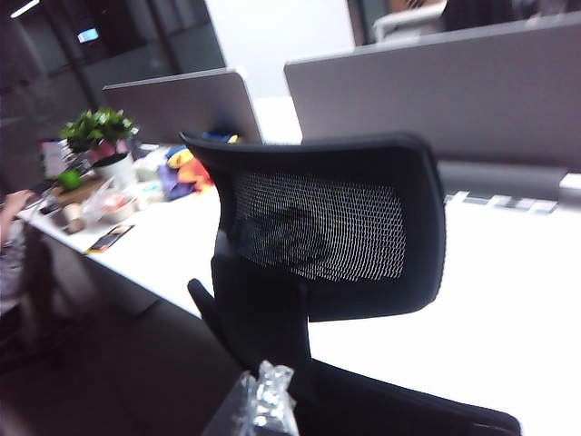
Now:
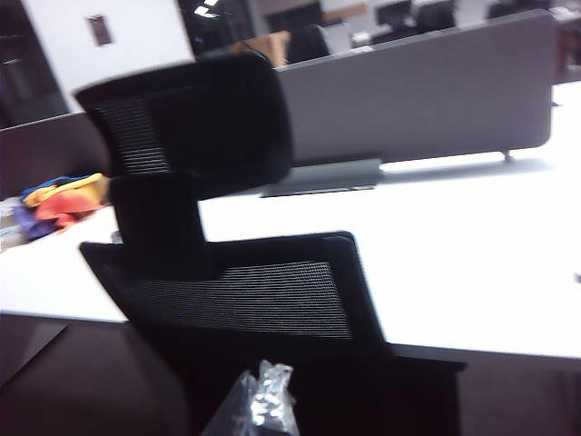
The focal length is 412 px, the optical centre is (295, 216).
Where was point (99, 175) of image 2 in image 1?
[237, 138]
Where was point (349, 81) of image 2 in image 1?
[541, 65]
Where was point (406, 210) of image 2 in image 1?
out of view
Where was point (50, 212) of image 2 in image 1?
[190, 174]
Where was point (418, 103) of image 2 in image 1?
out of view
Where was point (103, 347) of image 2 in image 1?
hidden
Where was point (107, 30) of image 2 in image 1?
out of view
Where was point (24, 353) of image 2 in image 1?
hidden
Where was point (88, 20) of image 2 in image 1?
out of view
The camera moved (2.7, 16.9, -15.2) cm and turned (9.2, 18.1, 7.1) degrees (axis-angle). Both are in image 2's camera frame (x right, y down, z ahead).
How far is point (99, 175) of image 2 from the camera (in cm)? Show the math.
Same point in image 1: (237, 138)
Lens distortion: small
Corrected for the turn = (237, 138) rotated by (-9.2, -18.1, -7.1) degrees = (89, 218)
Shift in y = 218 - 175 = 43 px
Pixels from centre = 218 - 216 = 2 px
Depth = (focal length * move down - pixels from centre * move ahead) / shift = (412 * 16.9 - 2 * (-15.2)) / 43 = (6962.8 - (-30.4)) / 43 = 6993.2 / 43 = 162.6 cm
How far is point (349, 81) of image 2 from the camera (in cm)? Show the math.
Same point in image 1: (541, 65)
Lens distortion: small
Corrected for the turn = (541, 65) rotated by (-9.2, -18.1, -7.1) degrees = (369, 132)
Shift in y = 132 - 81 = 51 px
Pixels from centre = 132 - 216 = -84 px
Depth = (focal length * move down - pixels from centre * move ahead) / shift = (412 * 16.9 - (-84) * (-15.2)) / 51 = (6962.8 - 1276.8) / 51 = 5686 / 51 = 111.5 cm
